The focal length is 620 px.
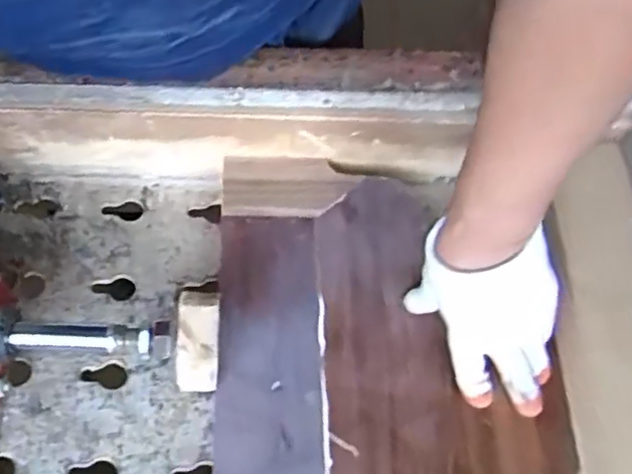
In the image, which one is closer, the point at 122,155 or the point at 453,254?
the point at 453,254

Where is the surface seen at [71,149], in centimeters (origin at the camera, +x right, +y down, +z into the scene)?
(-24.1, -8.5, 59.1)

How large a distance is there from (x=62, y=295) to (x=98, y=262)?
0.05 metres

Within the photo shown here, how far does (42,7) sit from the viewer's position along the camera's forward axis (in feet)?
1.03

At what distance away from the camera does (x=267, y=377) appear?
51.6cm

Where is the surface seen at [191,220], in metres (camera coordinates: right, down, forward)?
(-0.128, -0.014, 0.621)

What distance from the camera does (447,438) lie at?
51.5 centimetres

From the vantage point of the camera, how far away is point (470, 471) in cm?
50.5

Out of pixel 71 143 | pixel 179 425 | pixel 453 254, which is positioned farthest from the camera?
pixel 71 143

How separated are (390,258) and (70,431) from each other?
32.8cm

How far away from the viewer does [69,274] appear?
0.57 meters

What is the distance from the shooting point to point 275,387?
0.51 metres

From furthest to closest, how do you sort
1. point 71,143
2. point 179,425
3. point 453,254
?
1. point 71,143
2. point 179,425
3. point 453,254

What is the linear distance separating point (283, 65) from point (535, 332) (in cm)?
31.0

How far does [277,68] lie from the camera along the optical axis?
581 millimetres

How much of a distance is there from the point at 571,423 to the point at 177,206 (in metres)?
0.40

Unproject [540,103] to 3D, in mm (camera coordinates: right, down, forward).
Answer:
(110, -65, 355)

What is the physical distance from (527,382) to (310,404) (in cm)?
17.0

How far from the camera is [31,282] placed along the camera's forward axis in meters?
0.56

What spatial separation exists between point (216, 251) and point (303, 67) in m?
0.18

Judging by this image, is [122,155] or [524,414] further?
[122,155]

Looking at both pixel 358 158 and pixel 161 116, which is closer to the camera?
pixel 161 116

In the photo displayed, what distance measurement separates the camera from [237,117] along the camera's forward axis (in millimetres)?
578
